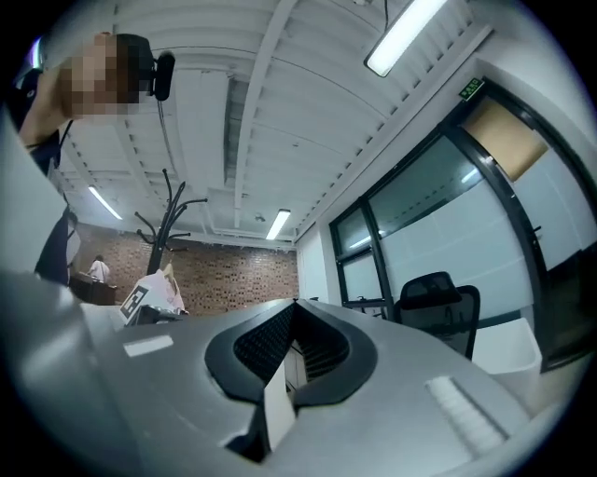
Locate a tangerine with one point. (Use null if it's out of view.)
null
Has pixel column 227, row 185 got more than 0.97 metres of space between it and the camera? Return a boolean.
true
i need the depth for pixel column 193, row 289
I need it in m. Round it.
2.6
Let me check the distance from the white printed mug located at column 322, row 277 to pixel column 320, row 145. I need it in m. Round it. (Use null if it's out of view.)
null
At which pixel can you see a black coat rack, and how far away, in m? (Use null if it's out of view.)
column 171, row 218, 0.6 metres
